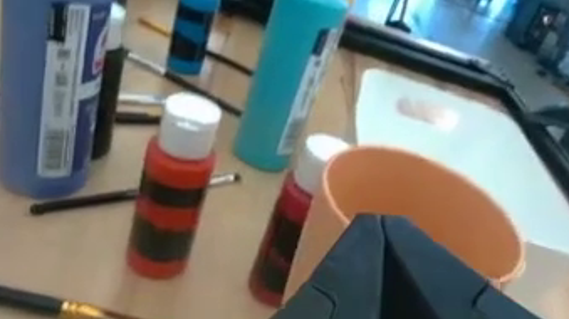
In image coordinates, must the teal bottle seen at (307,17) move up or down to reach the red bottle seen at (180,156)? down
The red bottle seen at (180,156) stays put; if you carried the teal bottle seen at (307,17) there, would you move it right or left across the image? left
